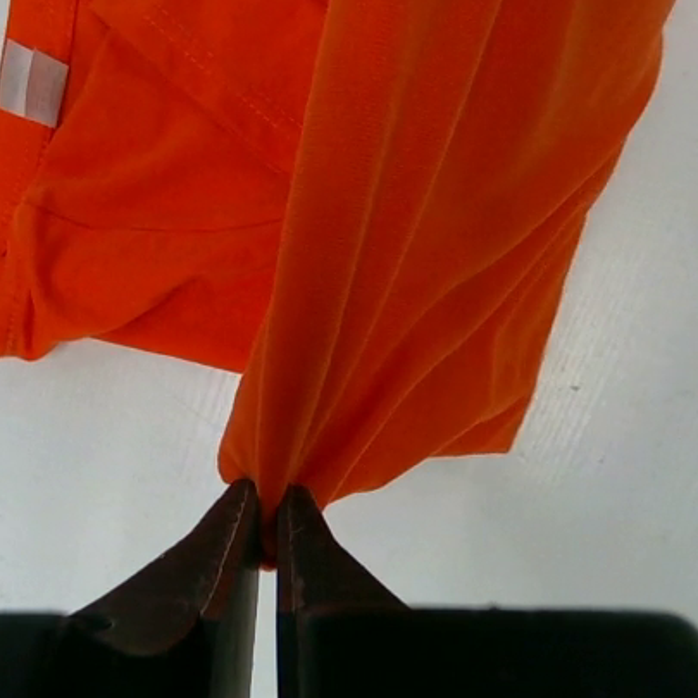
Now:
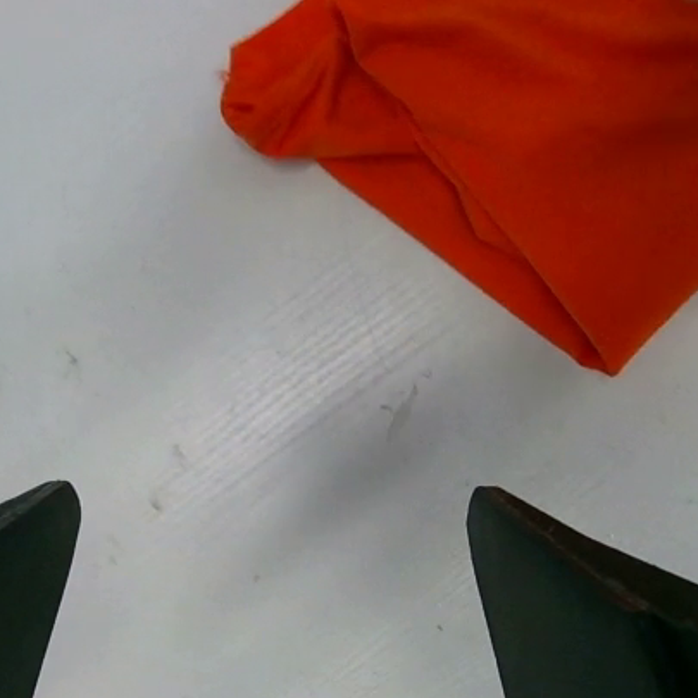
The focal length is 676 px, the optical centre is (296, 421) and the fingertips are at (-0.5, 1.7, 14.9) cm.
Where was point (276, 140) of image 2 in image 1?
[25, 340]
